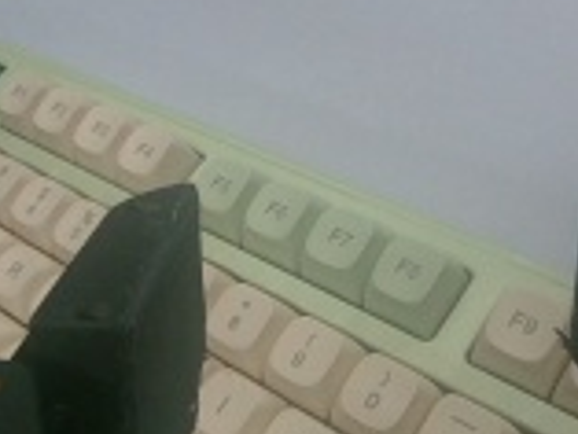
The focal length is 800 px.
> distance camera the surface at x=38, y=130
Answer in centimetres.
24.2 cm.
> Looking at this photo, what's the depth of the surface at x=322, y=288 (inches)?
7.4 in.
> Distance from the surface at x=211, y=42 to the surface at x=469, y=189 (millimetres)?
127 mm.
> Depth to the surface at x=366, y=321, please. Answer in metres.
0.180 m.
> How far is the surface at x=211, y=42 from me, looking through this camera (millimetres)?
312 mm.
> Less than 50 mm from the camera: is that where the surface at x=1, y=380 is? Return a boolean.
False
